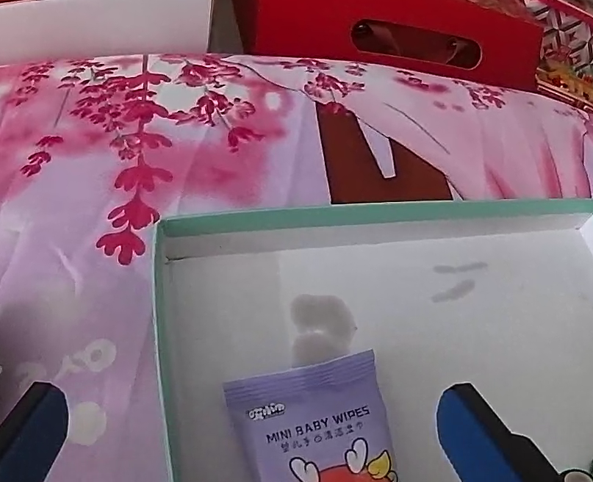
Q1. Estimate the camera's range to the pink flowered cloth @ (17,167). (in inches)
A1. 8.7 inches

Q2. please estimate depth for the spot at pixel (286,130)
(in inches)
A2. 10.8 inches

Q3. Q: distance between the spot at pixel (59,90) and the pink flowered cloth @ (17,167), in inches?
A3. 2.8 inches

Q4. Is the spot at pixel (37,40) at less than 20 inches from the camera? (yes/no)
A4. yes

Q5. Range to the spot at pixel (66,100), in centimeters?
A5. 25.6 centimeters

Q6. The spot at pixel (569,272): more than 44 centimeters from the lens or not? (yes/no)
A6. no

